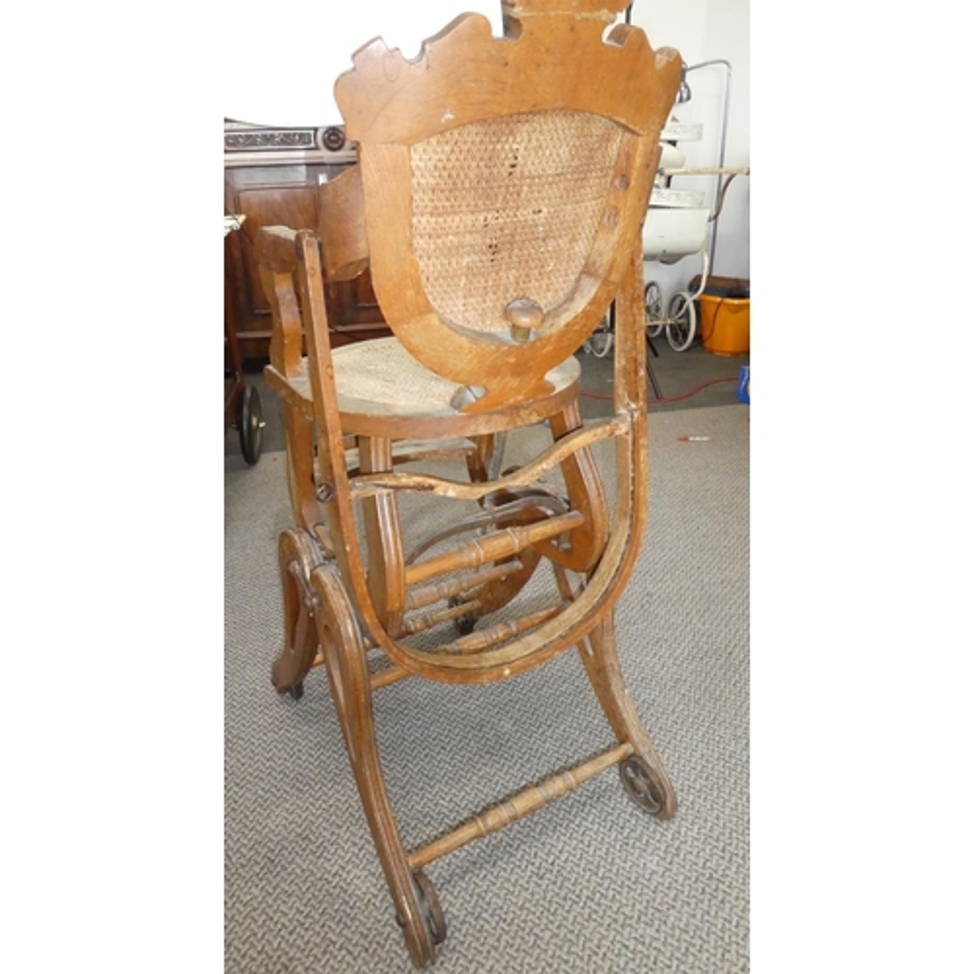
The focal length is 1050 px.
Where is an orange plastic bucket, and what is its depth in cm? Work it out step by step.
Pixel: (725, 324)
Edge pixels: (713, 295), (735, 353)
Size in the image = sqrt((735 - 713)**2 + (353 - 295)**2) = 62 px
Physical size ~ 23.8 cm
Distance from the camera = focal length * physical size / size in the image = 1050 * 23.8 / 62 = 403.1 cm
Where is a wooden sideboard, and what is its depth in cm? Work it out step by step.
Pixel: (293, 203)
Edge pixels: (269, 127), (336, 343)
Size in the image = sqrt((336 - 269)**2 + (343 - 127)**2) = 226 px
Physical size ~ 72.5 cm
Distance from the camera = focal length * physical size / size in the image = 1050 * 72.5 / 226 = 336.8 cm
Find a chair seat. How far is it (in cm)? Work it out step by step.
Pixel: (423, 392)
Edge pixels: (336, 386), (573, 396)
Size in the image = sqrt((573 - 336)**2 + (396 - 386)**2) = 237 px
Physical size ~ 29.9 cm
Distance from the camera = focal length * physical size / size in the image = 1050 * 29.9 / 237 = 132.5 cm
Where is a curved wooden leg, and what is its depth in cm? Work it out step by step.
Pixel: (371, 768)
Edge pixels: (320, 569), (425, 963)
Size in the image = sqrt((425 - 320)**2 + (963 - 569)**2) = 408 px
Physical size ~ 51.7 cm
Distance from the camera = focal length * physical size / size in the image = 1050 * 51.7 / 408 = 133.1 cm
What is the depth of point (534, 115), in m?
1.077
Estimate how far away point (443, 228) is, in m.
1.106
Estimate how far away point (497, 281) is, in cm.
116.1
